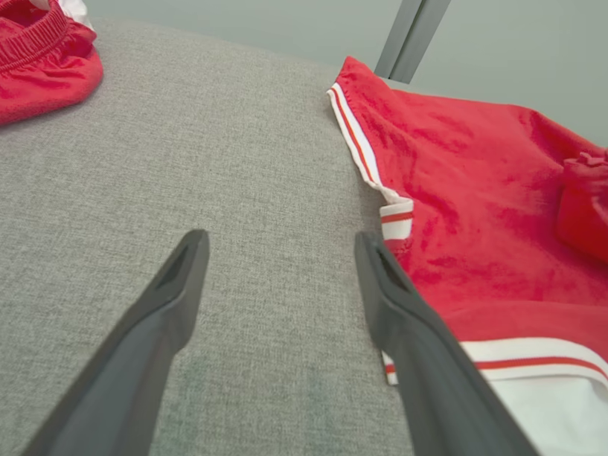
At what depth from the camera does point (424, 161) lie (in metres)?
0.25

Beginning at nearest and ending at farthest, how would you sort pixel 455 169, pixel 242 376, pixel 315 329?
pixel 242 376 < pixel 315 329 < pixel 455 169

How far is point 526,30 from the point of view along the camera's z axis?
65.0cm

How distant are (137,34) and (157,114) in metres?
0.15

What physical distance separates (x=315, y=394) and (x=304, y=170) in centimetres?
13.3

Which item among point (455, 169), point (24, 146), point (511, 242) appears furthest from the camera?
point (455, 169)

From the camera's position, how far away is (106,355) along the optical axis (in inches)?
2.51

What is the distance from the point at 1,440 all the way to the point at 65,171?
12.9 cm

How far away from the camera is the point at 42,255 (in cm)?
15.0

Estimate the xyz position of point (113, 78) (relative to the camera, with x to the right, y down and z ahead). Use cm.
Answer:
(-14.1, -11.1, 25.4)

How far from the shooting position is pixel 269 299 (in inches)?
6.57

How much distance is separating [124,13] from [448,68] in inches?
23.64

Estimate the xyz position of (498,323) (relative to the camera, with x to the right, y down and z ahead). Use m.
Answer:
(0.091, 0.045, 0.178)

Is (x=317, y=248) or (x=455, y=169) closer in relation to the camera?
(x=317, y=248)

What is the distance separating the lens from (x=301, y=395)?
0.15m

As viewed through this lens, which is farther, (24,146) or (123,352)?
(24,146)

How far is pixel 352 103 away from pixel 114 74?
18.2 centimetres

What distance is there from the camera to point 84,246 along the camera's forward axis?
0.16 metres

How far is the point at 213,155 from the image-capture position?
8.64 inches

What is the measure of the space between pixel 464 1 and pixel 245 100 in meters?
0.54

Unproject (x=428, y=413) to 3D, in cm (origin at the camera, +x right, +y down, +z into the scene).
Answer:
(2.2, 3.3, 6.6)

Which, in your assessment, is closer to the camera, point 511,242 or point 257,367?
point 257,367

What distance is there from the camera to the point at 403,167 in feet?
0.81
